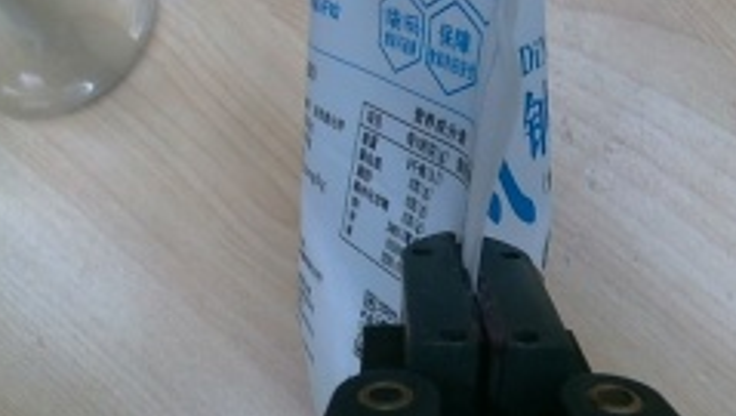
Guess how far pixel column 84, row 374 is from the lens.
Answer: Around 216 mm.
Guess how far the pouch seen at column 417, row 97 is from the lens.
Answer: Around 126 mm.
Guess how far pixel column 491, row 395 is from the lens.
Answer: Around 79 mm.
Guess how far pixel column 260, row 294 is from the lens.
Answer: Around 217 mm.
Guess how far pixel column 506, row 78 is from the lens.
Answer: Around 103 mm.
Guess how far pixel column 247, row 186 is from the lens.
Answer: Around 223 mm.
